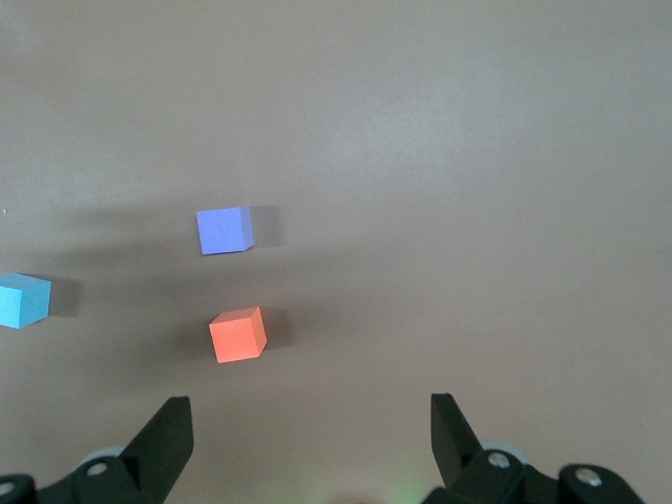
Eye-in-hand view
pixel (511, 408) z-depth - 66 centimetres.
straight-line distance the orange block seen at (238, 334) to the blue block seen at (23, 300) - 32 centimetres.
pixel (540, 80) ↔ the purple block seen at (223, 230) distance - 50 centimetres.
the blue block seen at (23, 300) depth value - 59 centimetres.
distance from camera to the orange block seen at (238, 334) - 59 centimetres.
